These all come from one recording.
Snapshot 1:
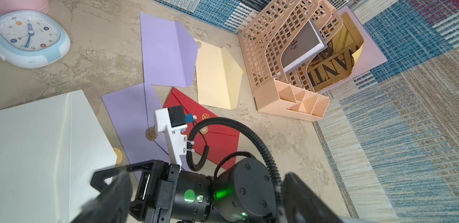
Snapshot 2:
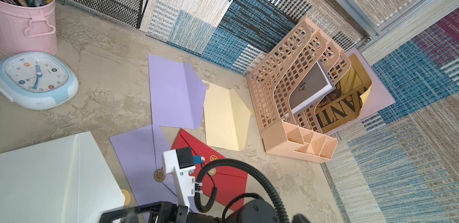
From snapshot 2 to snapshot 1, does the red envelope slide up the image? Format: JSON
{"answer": "yes"}
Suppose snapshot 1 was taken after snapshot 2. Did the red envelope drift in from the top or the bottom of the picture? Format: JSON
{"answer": "the bottom"}
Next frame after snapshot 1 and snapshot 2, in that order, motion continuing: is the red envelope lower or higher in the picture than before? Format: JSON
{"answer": "lower"}
